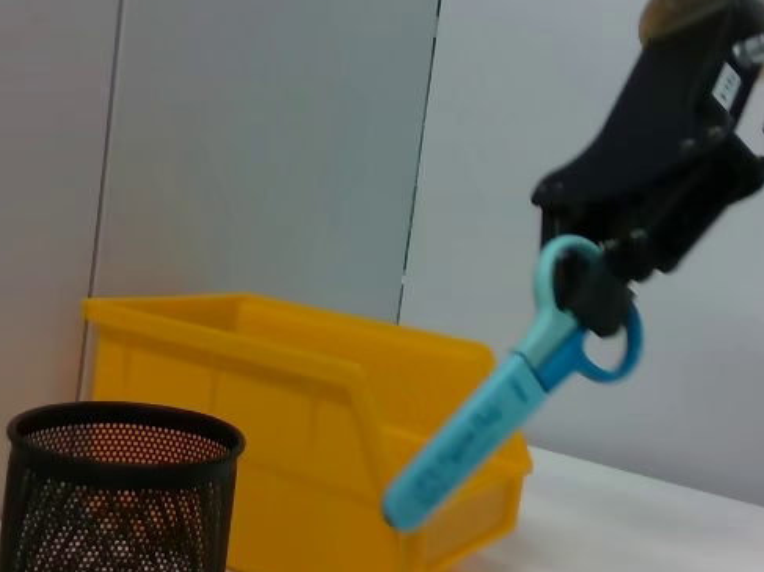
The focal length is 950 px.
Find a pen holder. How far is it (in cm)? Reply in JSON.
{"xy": [120, 508], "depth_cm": 30.7}
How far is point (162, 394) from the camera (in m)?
0.50
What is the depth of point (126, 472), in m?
0.30
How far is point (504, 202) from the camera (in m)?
0.86
